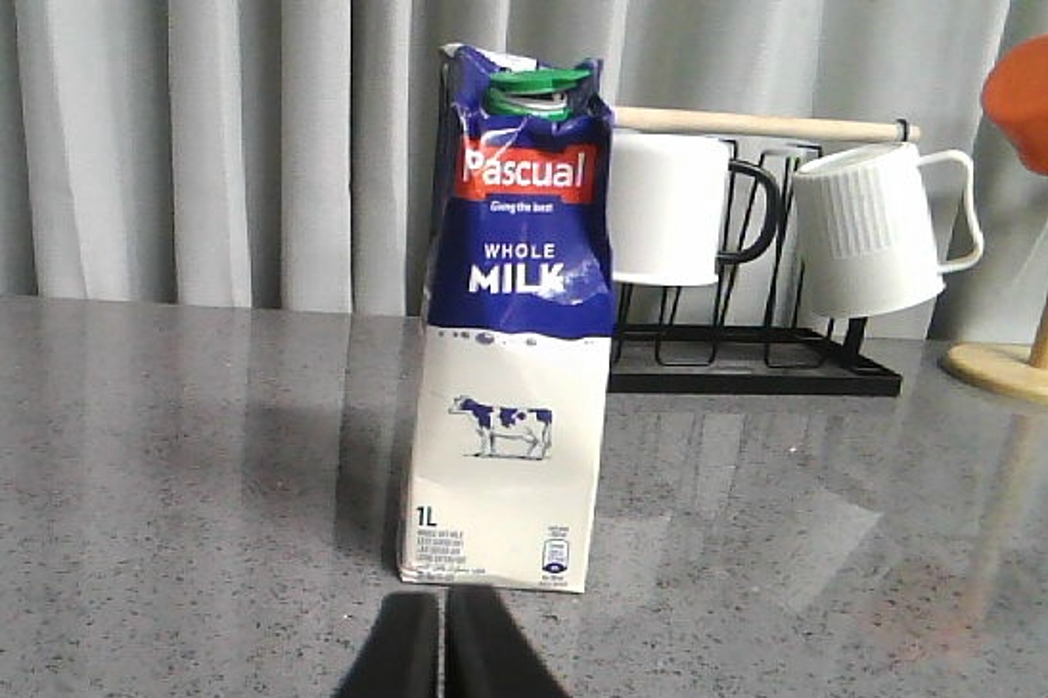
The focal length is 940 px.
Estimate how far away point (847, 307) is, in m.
0.63
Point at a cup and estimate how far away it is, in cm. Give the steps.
Pixel: (665, 177)
Edges: (687, 285), (697, 138)
Size in the image = sqrt((697 - 687)^2 + (285 - 138)^2) = 147 px
Actual size ≈ 8.8 cm
Distance = focal length * actual size / size in the image = 940 * 8.8 / 147 = 56.3 cm
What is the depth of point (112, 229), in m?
0.73
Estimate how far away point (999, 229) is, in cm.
79.2
